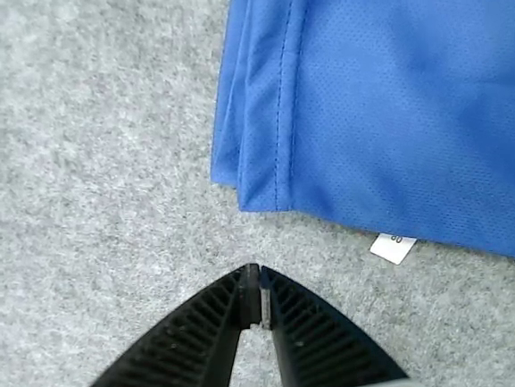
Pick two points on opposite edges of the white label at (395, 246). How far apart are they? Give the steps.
Actual size ≈ 1.4 cm
Edge pixels: (376, 237), (407, 252)
Size in pixels = √((407 − 376)² + (252 − 237)²) = 34 px
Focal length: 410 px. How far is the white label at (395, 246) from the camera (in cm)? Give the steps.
Depth = focal length × actual size / size in pixels = 410 × 1.4 / 34 = 16.9 cm
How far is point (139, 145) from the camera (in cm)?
15.6
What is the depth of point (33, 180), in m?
0.16
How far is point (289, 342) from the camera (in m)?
0.09
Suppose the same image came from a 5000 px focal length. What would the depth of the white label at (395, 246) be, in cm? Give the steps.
Depth = focal length × actual size / size in pixels = 5000 × 1.4 / 34 = 205.9 cm
